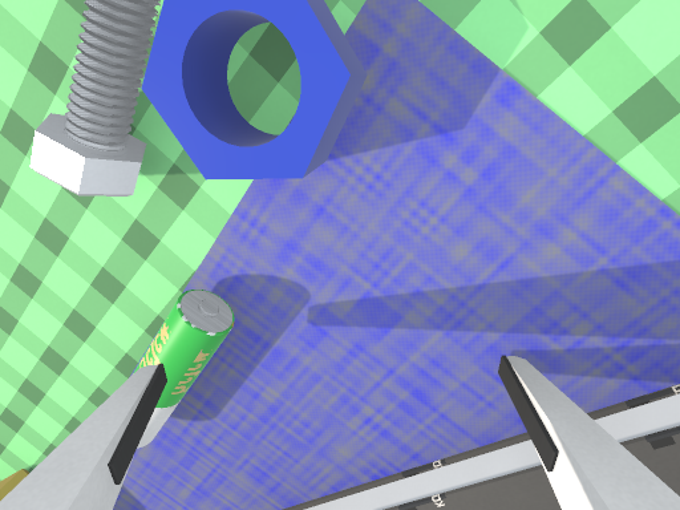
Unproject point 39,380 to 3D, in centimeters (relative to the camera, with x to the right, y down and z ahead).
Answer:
(-9.5, 4.0, 13.7)

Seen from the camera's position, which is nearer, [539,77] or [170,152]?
[539,77]

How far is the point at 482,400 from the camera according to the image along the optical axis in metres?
0.10

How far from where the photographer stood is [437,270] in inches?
3.72

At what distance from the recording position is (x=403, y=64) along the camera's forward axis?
0.08m

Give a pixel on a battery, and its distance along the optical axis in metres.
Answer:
(185, 348), 0.100 metres

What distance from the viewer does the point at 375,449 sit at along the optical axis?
0.385 feet

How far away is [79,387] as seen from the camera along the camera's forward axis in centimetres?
13.4

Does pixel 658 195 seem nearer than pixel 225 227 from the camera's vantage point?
Yes

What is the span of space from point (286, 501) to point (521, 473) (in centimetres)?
7.3

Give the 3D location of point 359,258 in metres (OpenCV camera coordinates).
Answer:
(0.004, 0.001, 0.097)

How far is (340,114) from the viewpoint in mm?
78

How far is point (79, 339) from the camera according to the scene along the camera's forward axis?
0.13 meters

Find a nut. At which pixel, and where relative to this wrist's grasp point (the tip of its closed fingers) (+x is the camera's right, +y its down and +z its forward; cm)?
[207,100], offset (-2.3, -5.4, -1.7)

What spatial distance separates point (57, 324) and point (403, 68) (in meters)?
0.12

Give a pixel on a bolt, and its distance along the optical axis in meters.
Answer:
[100, 104], 0.082 meters

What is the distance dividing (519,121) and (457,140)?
11 millimetres

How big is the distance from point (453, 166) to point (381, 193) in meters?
0.01

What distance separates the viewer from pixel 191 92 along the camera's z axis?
0.250 ft

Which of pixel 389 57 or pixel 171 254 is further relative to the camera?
pixel 171 254
